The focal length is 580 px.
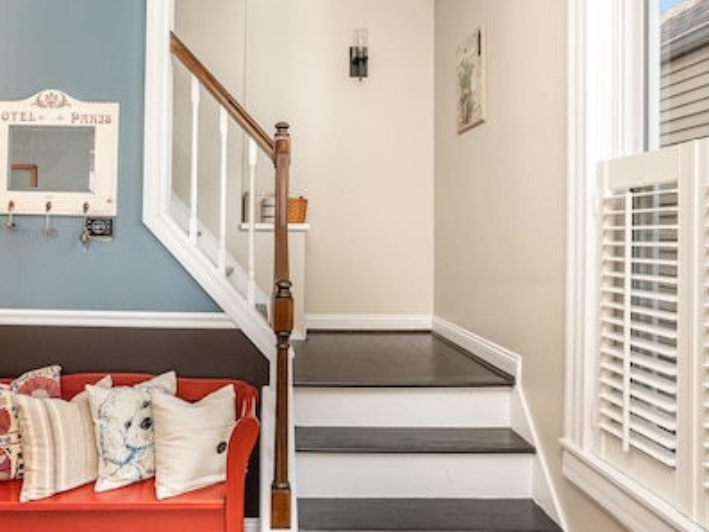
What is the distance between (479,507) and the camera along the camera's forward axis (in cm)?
224

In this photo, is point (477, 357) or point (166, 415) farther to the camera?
point (477, 357)

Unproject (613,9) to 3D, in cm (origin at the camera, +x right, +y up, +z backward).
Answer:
(81, 81, -190)

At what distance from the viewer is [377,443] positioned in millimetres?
2276

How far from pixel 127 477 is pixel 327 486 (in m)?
0.73

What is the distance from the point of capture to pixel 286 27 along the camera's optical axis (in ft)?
11.7

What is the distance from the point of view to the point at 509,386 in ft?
8.17

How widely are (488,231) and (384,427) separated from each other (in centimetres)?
103

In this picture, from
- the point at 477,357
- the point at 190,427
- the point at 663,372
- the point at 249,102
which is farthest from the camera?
the point at 249,102

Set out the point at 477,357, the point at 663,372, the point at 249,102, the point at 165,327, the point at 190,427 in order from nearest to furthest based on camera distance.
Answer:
the point at 663,372 < the point at 190,427 < the point at 165,327 < the point at 477,357 < the point at 249,102

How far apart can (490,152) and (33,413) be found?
7.12 ft

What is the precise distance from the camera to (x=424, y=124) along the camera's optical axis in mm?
3703

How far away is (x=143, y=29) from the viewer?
90.3 inches

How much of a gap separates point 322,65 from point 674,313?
259 cm

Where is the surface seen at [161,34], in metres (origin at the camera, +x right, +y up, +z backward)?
(-0.80, 0.96, -2.29)

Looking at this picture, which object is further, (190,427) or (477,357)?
(477,357)

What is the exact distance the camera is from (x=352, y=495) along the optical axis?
2255 mm

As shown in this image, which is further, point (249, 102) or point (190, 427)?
point (249, 102)

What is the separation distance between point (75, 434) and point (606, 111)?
6.68 ft

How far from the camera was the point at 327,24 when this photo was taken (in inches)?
141

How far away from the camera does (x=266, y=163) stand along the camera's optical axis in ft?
11.5

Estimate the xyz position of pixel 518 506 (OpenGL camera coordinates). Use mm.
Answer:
(581, -865, -2276)

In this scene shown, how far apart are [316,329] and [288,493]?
1.73 m
